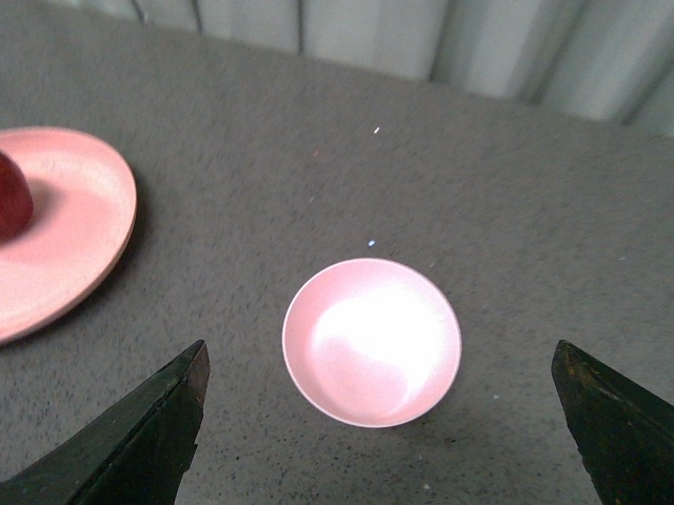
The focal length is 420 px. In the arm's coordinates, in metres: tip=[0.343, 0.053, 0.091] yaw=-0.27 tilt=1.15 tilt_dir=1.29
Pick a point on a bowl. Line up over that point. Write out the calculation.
Bowl: pixel (373, 334)
Where the gripper would land: (341, 482)
Gap right in the picture ≈ 0.025 m
Gap up in the picture ≈ 0.104 m
Picture right, in the arm's axes = (cos(yaw), sin(yaw)) = (cos(-0.27), sin(-0.27)) = (0.964, -0.267)
Picture up, in the arm's axes = (-sin(yaw), cos(yaw)) = (0.267, 0.964)
Move = gap right × picture right + gap up × picture up = 0.025 × (0.964, -0.267) + 0.104 × (0.267, 0.964) = (0.052, 0.094) m
Target = tip + move = (0.343, 0.053) + (0.052, 0.094) = (0.395, 0.147) m
Length of the move = √(0.052² + 0.094²) = 0.107 m
Lined up before moving (within 0.02 m)? 0.107 ≥ 0.02, so no
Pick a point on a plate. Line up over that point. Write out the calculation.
Plate: pixel (80, 181)
Where the gripper would land: (341, 482)
Gap right in the picture ≈ -0.256 m
Gap up in the picture ≈ 0.256 m
Picture right, in the arm's axes = (cos(yaw), sin(yaw)) = (cos(-0.27), sin(-0.27)) = (0.964, -0.267)
Picture up, in the arm's axes = (-sin(yaw), cos(yaw)) = (0.267, 0.964)
Move = gap right × picture right + gap up × picture up = -0.256 × (0.964, -0.267) + 0.256 × (0.267, 0.964) = (-0.178, 0.315) m
Target = tip + move = (0.343, 0.053) + (-0.178, 0.315) = (0.165, 0.368) m
Length of the move = √((-0.178)² + 0.315²) = 0.362 m
Lined up before moving (within 0.02 m)? 0.362 ≥ 0.02, so no
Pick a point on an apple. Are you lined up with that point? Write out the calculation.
Apple: pixel (15, 194)
Where the gripper would land: (341, 482)
Gap right in the picture ≈ -0.274 m
Gap up in the picture ≈ 0.203 m
Picture right, in the arm's axes = (cos(yaw), sin(yaw)) = (cos(-0.27), sin(-0.27)) = (0.964, -0.267)
Picture up, in the arm's axes = (-sin(yaw), cos(yaw)) = (0.267, 0.964)
Move = gap right × picture right + gap up × picture up = -0.274 × (0.964, -0.267) + 0.203 × (0.267, 0.964) = (-0.210, 0.269) m
Target = tip + move = (0.343, 0.053) + (-0.210, 0.269) = (0.133, 0.322) m
Length of the move = √((-0.210)² + 0.269²) = 0.341 m
Lined up (within 0.02 m)? 0.341 ≥ 0.02, so no
